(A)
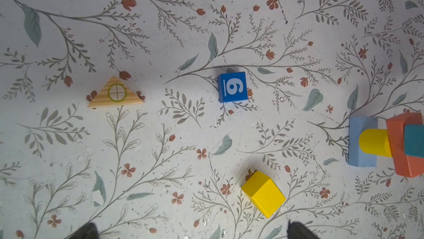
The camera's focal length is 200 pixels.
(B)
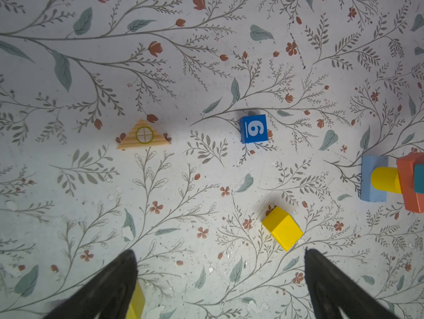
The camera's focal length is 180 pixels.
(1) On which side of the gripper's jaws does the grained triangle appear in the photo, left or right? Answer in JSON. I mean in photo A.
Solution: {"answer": "left"}
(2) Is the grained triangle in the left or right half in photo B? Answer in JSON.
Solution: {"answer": "left"}
